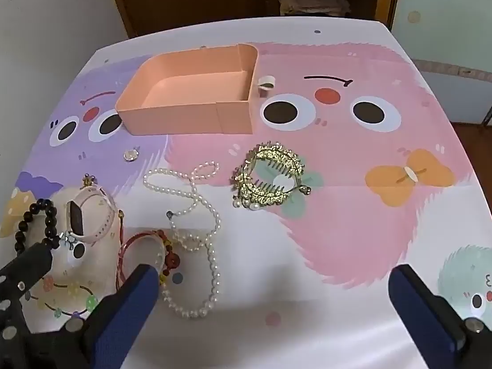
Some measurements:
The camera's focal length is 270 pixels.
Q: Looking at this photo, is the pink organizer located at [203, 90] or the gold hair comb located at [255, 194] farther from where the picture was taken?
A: the pink organizer
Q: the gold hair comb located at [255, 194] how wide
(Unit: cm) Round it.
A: 7 cm
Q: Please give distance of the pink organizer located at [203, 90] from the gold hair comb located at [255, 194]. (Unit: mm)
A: 191 mm
